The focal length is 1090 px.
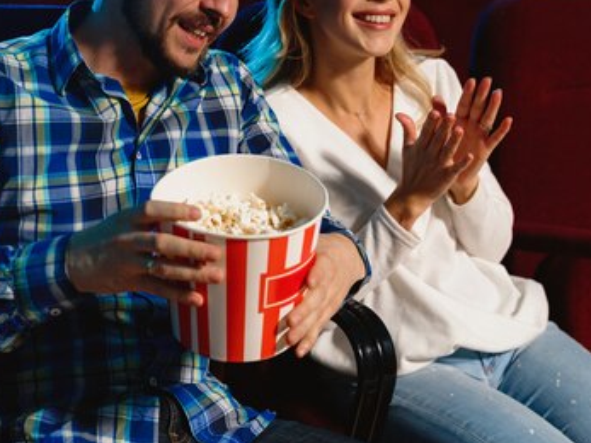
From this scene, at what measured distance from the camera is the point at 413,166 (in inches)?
58.4

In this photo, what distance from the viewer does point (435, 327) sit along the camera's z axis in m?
1.55

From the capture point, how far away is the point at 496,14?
1989 mm

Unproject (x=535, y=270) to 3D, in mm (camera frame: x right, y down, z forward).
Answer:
(429, 86, 2009)

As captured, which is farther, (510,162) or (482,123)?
(510,162)

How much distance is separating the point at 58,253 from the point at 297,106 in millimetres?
605

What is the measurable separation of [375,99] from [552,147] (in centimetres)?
46

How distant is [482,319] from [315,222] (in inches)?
22.6

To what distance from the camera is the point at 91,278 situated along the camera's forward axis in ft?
3.65

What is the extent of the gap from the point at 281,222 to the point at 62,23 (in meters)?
0.46

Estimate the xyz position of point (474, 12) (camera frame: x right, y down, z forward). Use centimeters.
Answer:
(49, -57, 303)

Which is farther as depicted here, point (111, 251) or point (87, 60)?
point (87, 60)

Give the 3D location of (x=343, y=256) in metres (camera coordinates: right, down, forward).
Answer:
(0.06, 0.04, 1.30)

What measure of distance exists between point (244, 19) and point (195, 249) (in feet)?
3.00

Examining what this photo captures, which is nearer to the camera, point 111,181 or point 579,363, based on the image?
point 111,181

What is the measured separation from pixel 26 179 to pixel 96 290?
0.23 metres

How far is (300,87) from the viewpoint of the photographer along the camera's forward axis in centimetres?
170

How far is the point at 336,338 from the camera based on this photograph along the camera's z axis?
4.92ft

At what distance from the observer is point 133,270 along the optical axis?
106 cm

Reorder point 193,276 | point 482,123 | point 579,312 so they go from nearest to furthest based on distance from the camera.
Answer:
point 193,276 → point 482,123 → point 579,312

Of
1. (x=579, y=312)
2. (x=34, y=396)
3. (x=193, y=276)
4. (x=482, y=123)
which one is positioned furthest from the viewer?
(x=579, y=312)

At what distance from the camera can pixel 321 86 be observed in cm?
170

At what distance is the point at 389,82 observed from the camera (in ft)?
5.73
